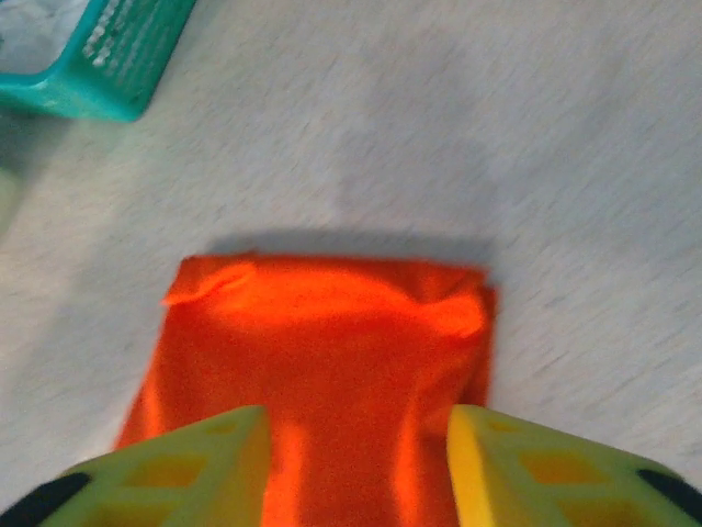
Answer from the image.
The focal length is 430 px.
The photo shows the teal basket at <108, 70>, relative to the orange cloth at <359, 351>, on the left.
For the orange cloth at <359, 351> versus the teal basket at <108, 70> in the camera frame, the vertical direction is down.
